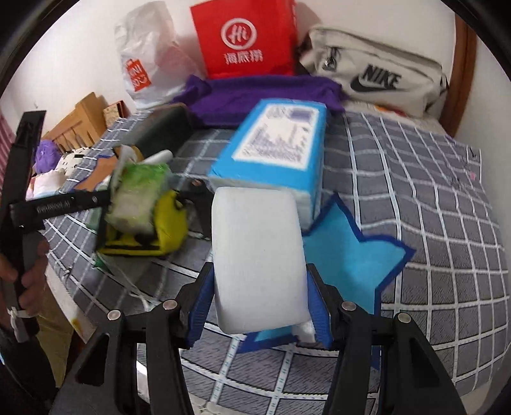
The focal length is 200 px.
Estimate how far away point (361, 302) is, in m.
0.13
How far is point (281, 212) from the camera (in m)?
0.11
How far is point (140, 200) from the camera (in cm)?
16.0
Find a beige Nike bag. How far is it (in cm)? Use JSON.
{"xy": [375, 72], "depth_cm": 27.5}
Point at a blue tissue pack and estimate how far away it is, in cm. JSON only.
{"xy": [275, 150], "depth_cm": 16.4}
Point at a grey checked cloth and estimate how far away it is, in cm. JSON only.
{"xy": [408, 183], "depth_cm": 19.0}
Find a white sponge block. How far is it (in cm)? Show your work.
Pixel: (258, 245)
Edges: (213, 261), (303, 253)
Span in the image = sqrt((303 - 213)^2 + (261 - 253)^2) = 90 px
Physical span ≈ 5.1 cm
Depth = focal length * physical span / span in the image = 200 * 5.1 / 90 = 11.3 cm
